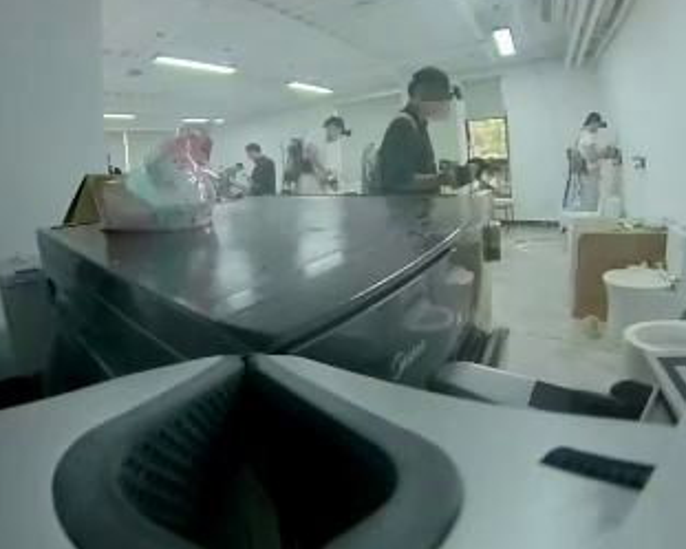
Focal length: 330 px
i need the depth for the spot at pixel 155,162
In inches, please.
Around 14.5 inches.
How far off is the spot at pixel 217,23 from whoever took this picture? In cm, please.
Around 236.8 centimeters.
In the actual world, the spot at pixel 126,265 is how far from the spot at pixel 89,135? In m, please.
Around 1.513 meters.
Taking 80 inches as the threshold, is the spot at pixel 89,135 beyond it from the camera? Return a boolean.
False
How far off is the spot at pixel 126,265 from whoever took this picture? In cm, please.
Around 22.5 centimeters.
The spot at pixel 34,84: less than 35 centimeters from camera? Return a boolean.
False
